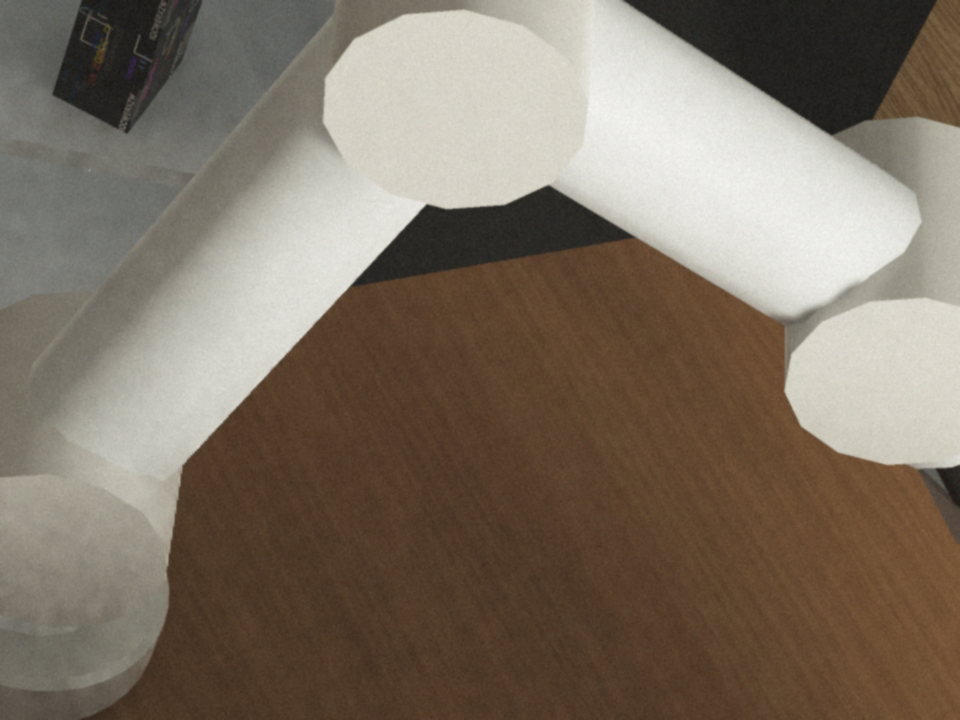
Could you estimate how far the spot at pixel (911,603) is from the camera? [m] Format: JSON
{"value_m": 1.92}
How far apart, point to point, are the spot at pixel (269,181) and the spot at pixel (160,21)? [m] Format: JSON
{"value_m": 1.16}
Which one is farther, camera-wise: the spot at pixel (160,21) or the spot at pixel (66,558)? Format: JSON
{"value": "spot at pixel (160,21)"}
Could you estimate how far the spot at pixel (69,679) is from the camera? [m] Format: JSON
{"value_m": 1.68}
